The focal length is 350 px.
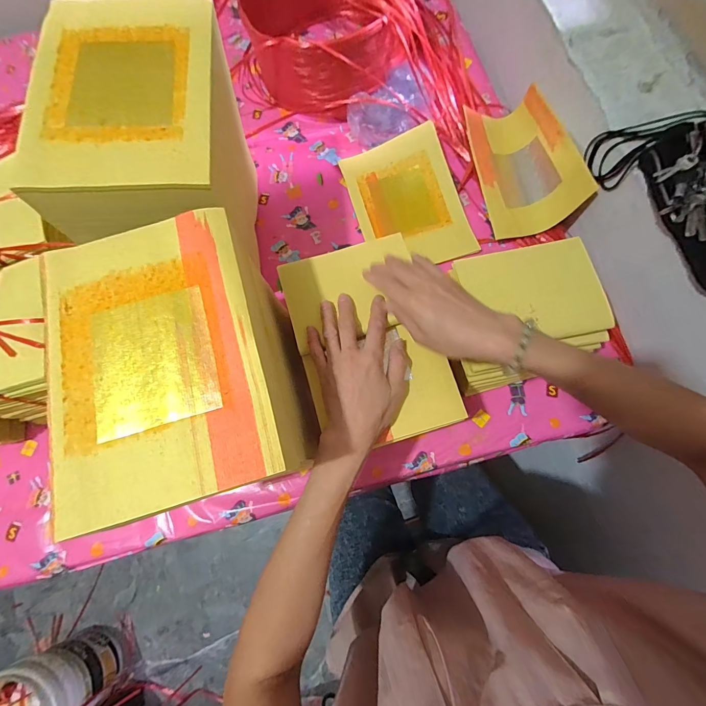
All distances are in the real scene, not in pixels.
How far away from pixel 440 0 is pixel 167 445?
0.925 metres

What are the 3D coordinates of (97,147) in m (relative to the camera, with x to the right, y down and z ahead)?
(-0.224, -0.181, 0.312)

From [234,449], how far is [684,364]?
506 mm

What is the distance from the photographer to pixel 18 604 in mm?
1104

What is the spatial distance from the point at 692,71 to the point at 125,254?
0.677m

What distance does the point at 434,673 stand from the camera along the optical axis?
0.239 meters

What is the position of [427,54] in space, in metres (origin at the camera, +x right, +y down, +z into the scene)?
(0.116, -0.466, 0.553)

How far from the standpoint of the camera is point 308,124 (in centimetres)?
63.2

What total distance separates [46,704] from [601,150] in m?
1.544

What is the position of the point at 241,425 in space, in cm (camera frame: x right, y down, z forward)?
(-8.2, 5.3, 25.9)

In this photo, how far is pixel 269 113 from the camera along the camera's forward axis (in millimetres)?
644

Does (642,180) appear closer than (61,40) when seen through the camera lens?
No

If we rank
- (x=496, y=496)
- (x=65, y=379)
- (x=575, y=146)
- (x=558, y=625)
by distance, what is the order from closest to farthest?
(x=558, y=625), (x=65, y=379), (x=575, y=146), (x=496, y=496)

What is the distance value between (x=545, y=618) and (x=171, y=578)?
124.7 centimetres

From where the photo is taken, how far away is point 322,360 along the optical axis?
383mm

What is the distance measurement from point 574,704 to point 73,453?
0.345 meters

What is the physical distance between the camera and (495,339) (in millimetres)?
318

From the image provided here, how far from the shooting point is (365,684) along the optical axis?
0.299 metres

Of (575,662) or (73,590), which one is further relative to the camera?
(73,590)

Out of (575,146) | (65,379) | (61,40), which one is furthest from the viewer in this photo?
(575,146)

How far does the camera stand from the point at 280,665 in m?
0.295

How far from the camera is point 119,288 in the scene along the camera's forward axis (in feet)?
0.967

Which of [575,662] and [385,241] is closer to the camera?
[575,662]
